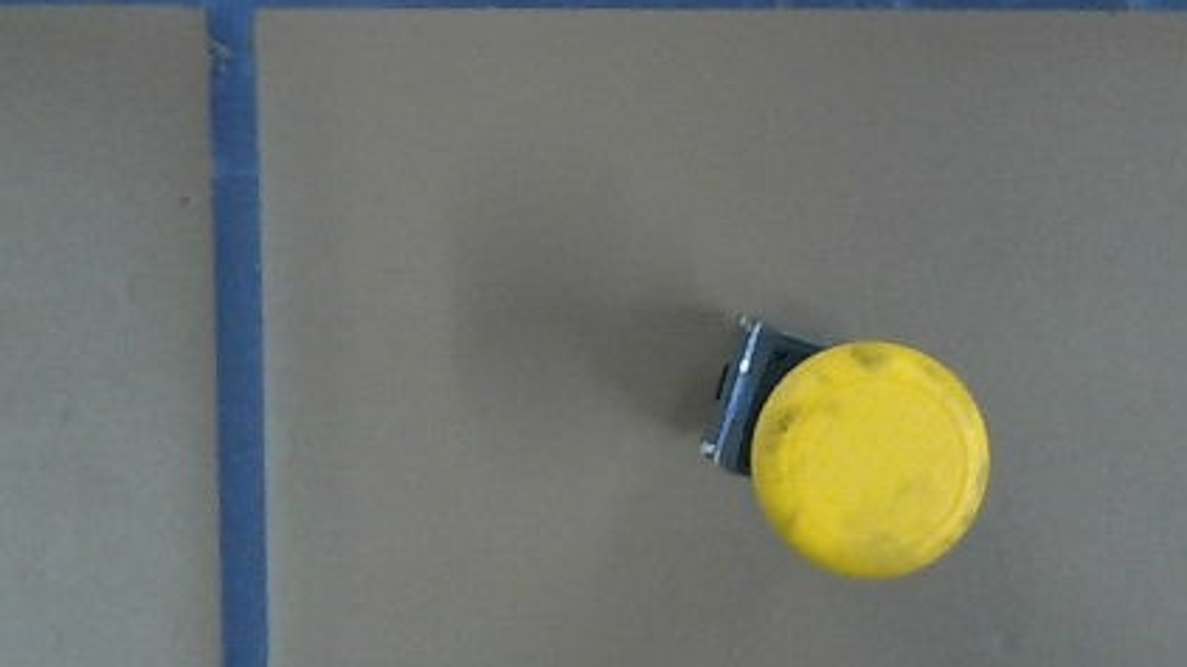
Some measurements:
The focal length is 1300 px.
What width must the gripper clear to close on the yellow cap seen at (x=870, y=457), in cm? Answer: Somewhere near 3.8 centimeters.
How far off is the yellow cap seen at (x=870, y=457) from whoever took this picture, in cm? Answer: 20.9 centimeters or so.
